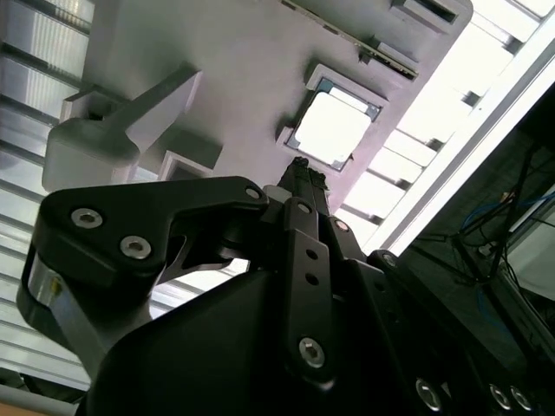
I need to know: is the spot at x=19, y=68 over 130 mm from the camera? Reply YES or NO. YES.
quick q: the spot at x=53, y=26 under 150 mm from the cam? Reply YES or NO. NO.
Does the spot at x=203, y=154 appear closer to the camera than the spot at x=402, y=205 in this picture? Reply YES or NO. YES.
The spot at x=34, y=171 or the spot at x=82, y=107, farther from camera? The spot at x=34, y=171.
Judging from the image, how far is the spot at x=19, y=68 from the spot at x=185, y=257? Approx. 244 mm.
